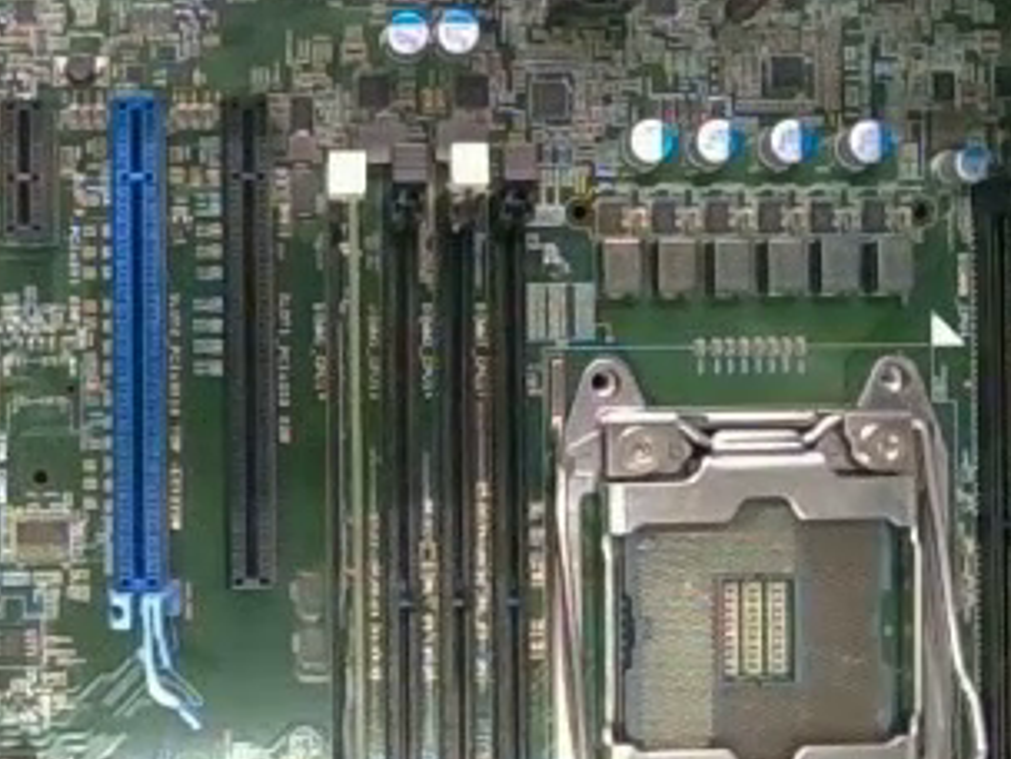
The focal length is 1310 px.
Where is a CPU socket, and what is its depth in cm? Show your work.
Location: (763, 687)
Opposite edges: (553, 630), (959, 621)
Span in pixels = sqrt((959 - 553)^2 + (630 - 621)^2) = 406 px
Real span: about 7.7 cm
Depth = focal length * real span / span in pixels = 1310 * 7.7 / 406 = 24.8 cm
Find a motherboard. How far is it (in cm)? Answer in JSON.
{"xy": [187, 357], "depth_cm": 24.7}
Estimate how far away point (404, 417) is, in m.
0.247
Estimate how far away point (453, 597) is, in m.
0.246
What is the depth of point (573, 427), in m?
0.248
